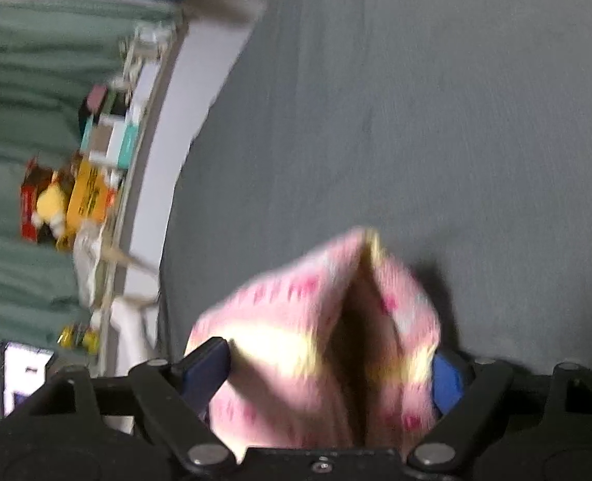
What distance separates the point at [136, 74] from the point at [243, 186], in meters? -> 1.174 meters.
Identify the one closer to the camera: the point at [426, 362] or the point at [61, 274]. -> The point at [426, 362].
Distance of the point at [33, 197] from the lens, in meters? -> 1.229 meters.
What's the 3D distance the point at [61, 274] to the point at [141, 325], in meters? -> 0.672 meters.
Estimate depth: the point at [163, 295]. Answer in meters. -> 0.890 meters.
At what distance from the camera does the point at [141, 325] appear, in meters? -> 0.965 meters.
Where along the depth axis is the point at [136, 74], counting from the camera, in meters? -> 1.270 meters.
